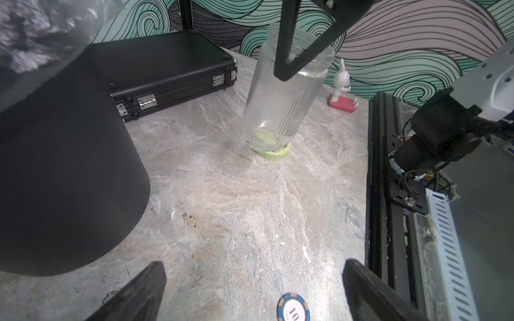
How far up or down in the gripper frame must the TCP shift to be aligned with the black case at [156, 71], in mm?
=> Up by 79 mm
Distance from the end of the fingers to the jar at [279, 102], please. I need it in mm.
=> 162 mm
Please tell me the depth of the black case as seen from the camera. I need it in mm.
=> 382 mm
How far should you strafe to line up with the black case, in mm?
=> Left by 207 mm
